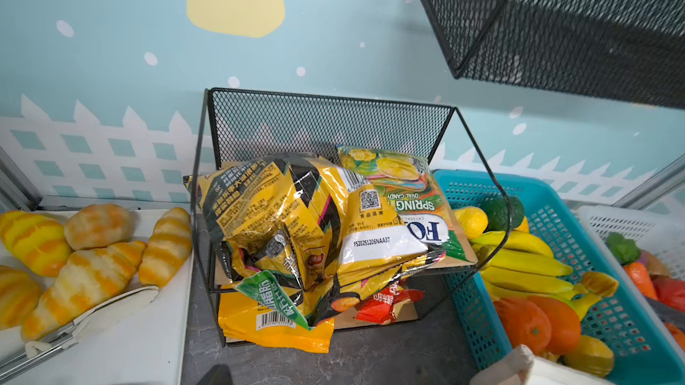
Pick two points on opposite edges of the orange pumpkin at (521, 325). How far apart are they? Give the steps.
Physical span ≈ 5.4 cm
Opposite edges: (506, 332), (546, 315)
Span in the image = √((546 − 506)² + (332 − 315)²) = 43 px
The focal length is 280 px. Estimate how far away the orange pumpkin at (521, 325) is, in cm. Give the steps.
Distance from the camera = focal length × physical span ÷ span in the image = 280 × 5.4 ÷ 43 = 35.2 cm
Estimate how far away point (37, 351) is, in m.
0.303
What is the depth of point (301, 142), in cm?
44.2
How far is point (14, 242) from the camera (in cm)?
36.6
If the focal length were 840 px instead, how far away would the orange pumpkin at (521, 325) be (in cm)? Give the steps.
Distance from the camera = focal length × physical span ÷ span in the image = 840 × 5.4 ÷ 43 = 105.5 cm
